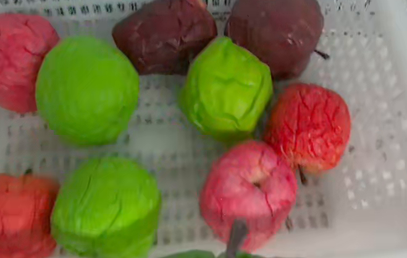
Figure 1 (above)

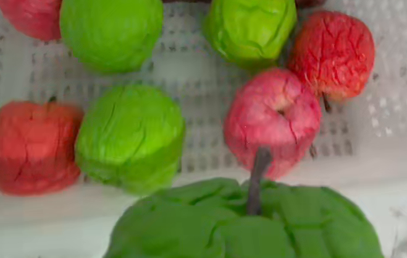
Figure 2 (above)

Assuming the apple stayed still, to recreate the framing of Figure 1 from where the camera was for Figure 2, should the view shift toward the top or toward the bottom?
Toward the top.
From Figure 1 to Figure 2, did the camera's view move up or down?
Down.
